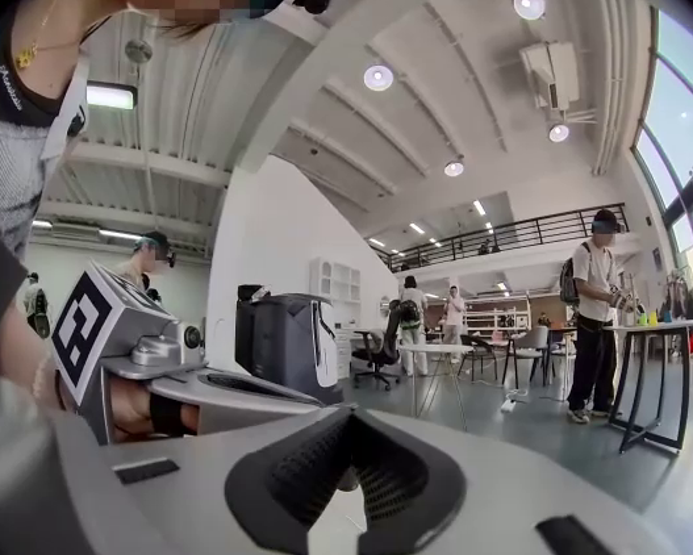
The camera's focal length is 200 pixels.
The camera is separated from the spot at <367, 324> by 387 centimeters.
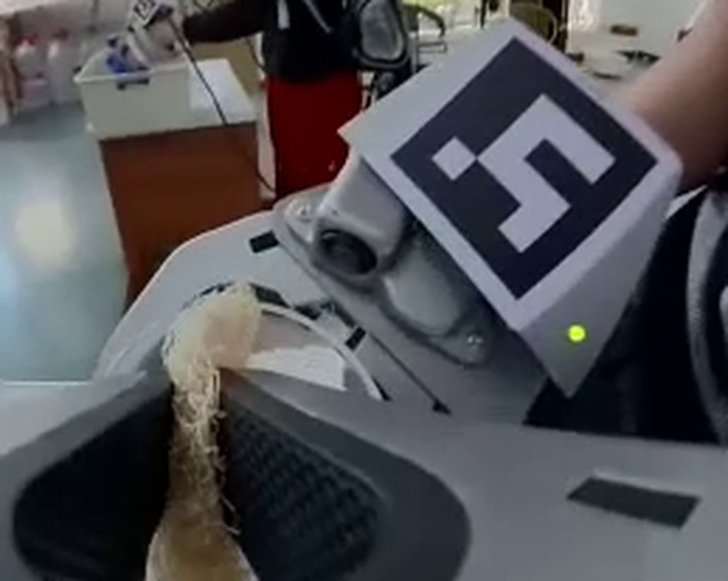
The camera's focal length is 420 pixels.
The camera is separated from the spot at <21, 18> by 192 centimeters.
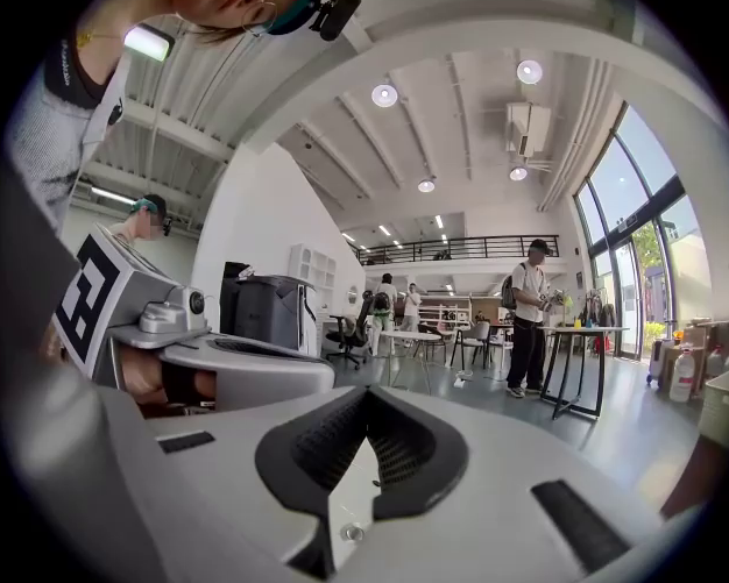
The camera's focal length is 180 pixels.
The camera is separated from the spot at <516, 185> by 458 centimeters.
